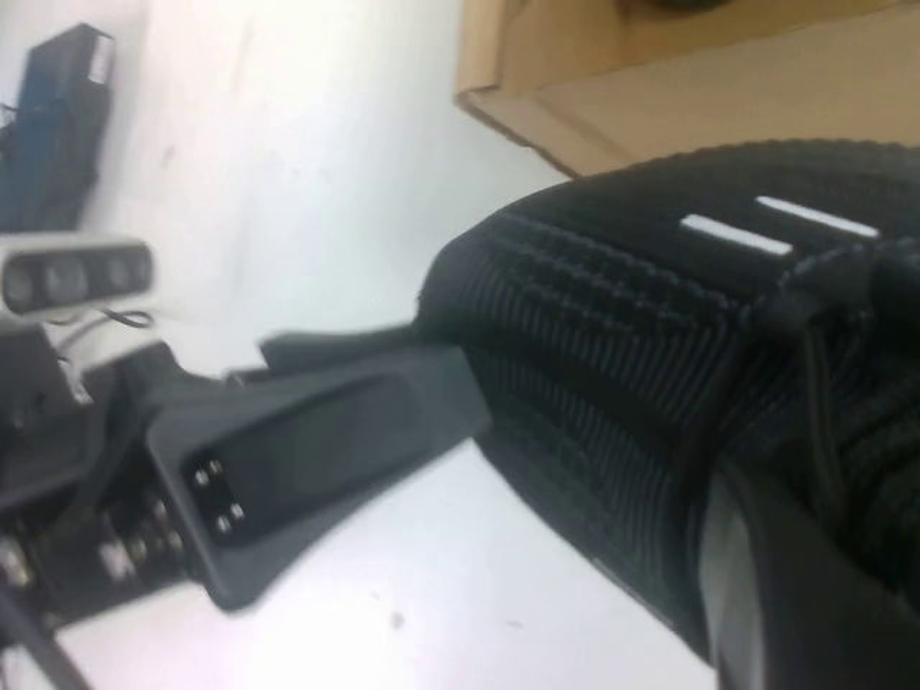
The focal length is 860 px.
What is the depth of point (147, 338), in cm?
70.8
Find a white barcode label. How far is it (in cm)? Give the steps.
Position in the image: (101, 65)
Edges: (97, 82), (106, 36)
Span in pixels = √((106 − 97)² + (82 − 36)²) = 47 px
Actual span ≈ 4.4 cm
Distance = focal length × actual span / span in pixels = 860 × 4.4 / 47 = 80.5 cm
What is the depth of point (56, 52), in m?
0.774
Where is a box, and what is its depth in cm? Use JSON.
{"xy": [608, 85], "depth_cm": 31.9}
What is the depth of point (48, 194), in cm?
74.4
